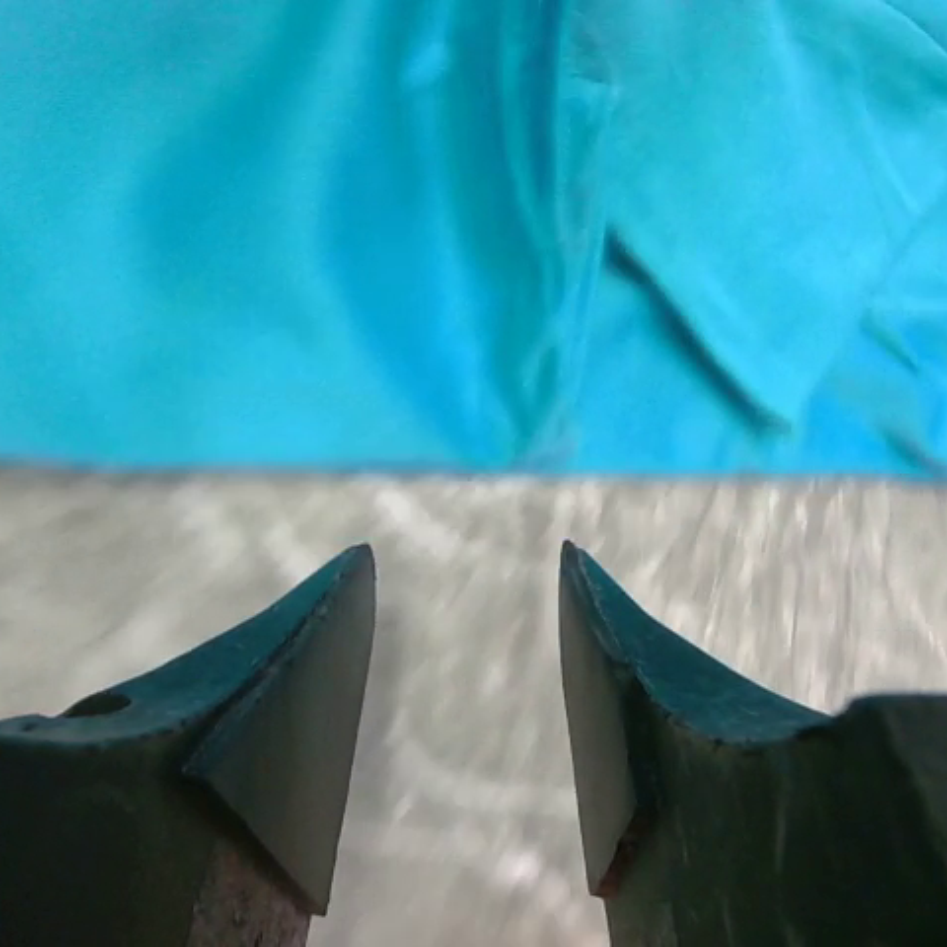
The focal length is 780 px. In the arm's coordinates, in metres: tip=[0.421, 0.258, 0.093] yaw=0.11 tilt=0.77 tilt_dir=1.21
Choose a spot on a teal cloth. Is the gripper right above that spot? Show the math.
Teal cloth: pixel (350, 235)
Where the gripper would land: (361, 480)
Gap right in the picture ≈ -0.004 m
Gap up in the picture ≈ 0.066 m
Picture right, in the arm's axes = (cos(yaw), sin(yaw)) = (cos(0.11), sin(0.11)) = (0.994, 0.110)
Picture up, in the arm's axes = (-sin(yaw), cos(yaw)) = (-0.110, 0.994)
Move = gap right × picture right + gap up × picture up = -0.004 × (0.994, 0.110) + 0.066 × (-0.110, 0.994) = (-0.011, 0.065) m
Goal = tip + move = (0.421, 0.258) + (-0.011, 0.065) = (0.410, 0.323) m
Distance to move = √((-0.011)² + 0.065²) = 0.066 m
Lined up (within 0.02 m)? 0.066 ≥ 0.02, so no
